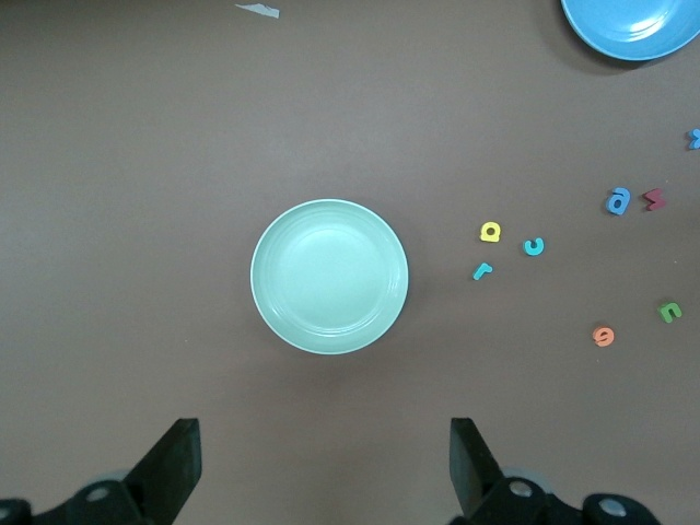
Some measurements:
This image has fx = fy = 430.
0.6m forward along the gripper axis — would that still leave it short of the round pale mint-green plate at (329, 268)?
No
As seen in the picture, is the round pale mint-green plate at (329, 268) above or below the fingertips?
Above
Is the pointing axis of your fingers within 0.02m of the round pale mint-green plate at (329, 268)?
No
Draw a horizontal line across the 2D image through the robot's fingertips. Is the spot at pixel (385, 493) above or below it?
Below
